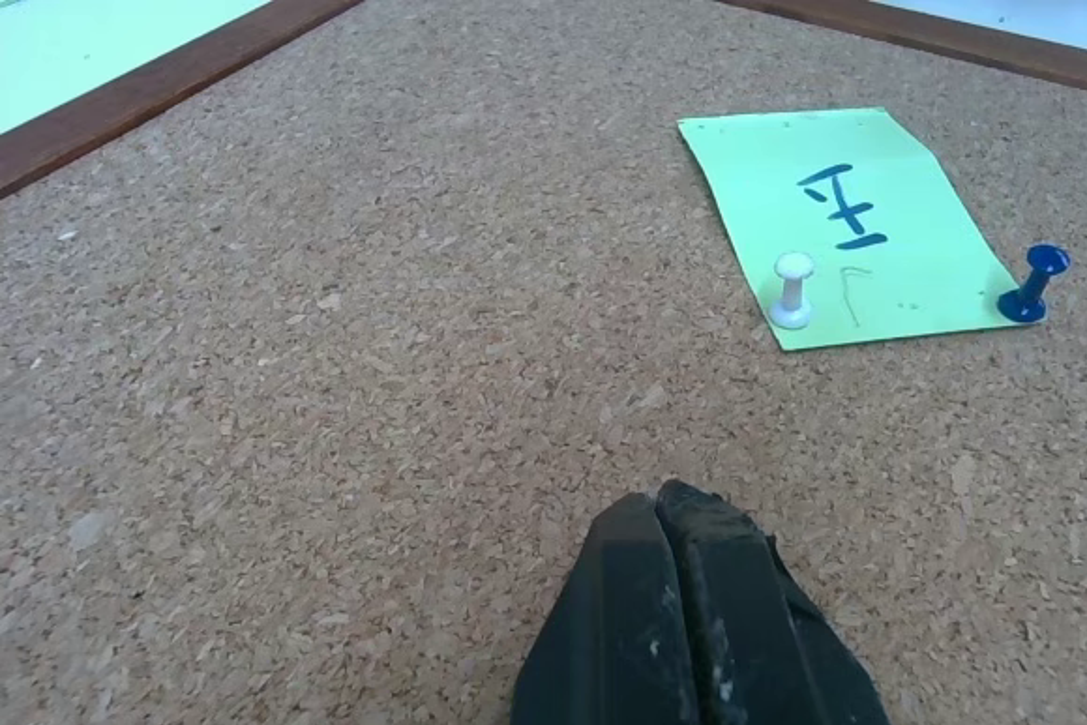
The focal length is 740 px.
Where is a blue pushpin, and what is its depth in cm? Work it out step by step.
Pixel: (1022, 304)
Opposite edges: (1015, 321), (1052, 246)
Span in pixels = sqrt((1052 - 1015)^2 + (321 - 246)^2) = 84 px
Real span ≈ 1.4 cm
Depth = focal length * real span / span in pixels = 740 * 1.4 / 84 = 12.3 cm
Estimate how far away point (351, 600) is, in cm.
9.9
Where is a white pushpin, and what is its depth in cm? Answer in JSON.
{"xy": [793, 310], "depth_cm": 13.2}
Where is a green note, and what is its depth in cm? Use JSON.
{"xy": [834, 186], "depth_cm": 16.0}
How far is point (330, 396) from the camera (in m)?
0.12
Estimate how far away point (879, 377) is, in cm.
12.6
